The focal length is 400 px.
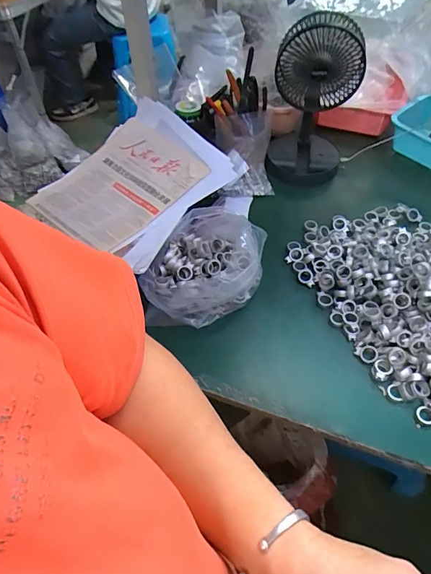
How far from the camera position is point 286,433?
32.40 inches

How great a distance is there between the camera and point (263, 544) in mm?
227

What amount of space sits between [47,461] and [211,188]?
2.118 feet

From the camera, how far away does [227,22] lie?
965 mm

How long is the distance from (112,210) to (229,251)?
0.232 meters

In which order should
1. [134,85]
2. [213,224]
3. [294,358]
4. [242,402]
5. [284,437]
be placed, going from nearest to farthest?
[242,402] → [294,358] → [213,224] → [284,437] → [134,85]

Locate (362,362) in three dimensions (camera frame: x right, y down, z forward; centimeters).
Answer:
(22.8, 11.7, 62.1)

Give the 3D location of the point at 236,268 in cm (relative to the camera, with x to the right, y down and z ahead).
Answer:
(3.6, -3.1, 69.2)

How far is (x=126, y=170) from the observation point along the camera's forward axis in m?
0.812

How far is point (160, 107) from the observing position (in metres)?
0.850

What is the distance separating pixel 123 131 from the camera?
861 mm

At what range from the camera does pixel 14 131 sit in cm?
253.1

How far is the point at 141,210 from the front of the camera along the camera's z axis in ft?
2.415

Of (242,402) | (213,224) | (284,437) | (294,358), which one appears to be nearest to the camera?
(242,402)

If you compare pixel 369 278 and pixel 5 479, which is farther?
pixel 369 278

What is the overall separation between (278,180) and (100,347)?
749 mm

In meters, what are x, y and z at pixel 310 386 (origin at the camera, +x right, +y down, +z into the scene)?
(0.147, 0.155, 0.615)

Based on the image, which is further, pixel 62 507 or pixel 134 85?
pixel 134 85

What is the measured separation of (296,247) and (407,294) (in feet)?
0.712

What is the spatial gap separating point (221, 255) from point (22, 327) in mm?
539

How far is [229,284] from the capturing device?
0.643 m

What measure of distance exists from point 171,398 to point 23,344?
0.149m

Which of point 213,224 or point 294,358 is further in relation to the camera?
point 213,224
